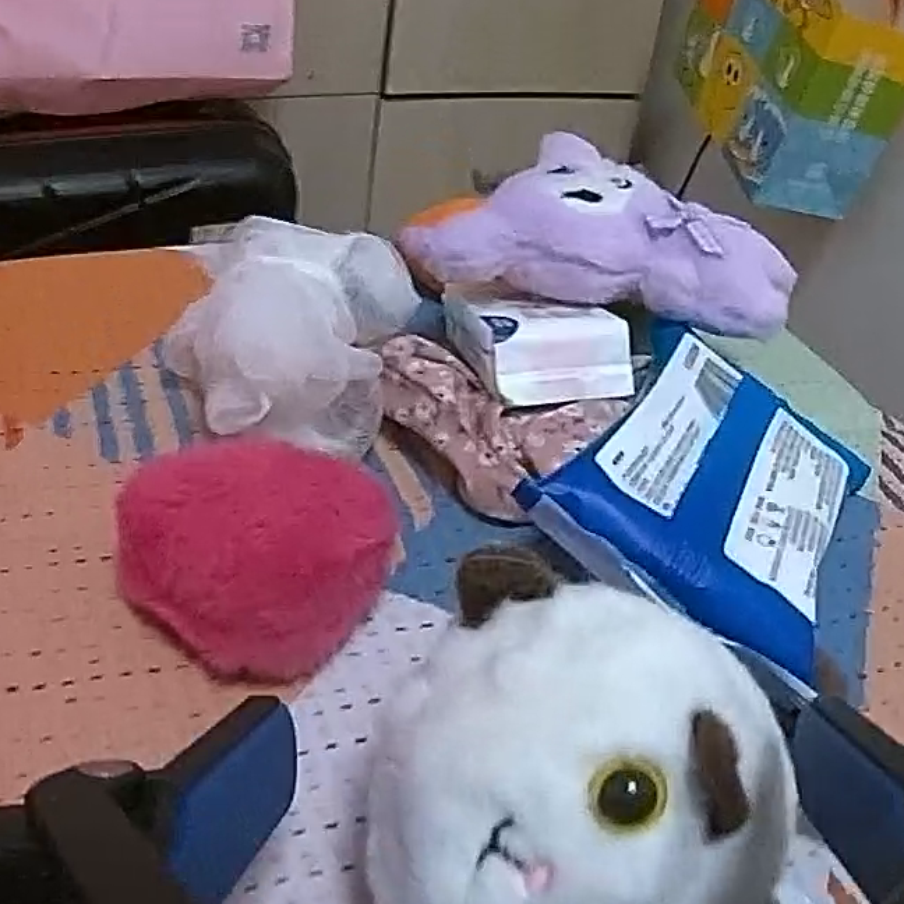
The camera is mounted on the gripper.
| the small white box located at (535, 350) long side | 5.5 centimeters |
| deeper object, the black case located at (16, 187) vs the blue wipes pack located at (713, 501) | The black case |
| the purple plush located at (581, 225) depth from viewpoint | 31.0 centimeters |
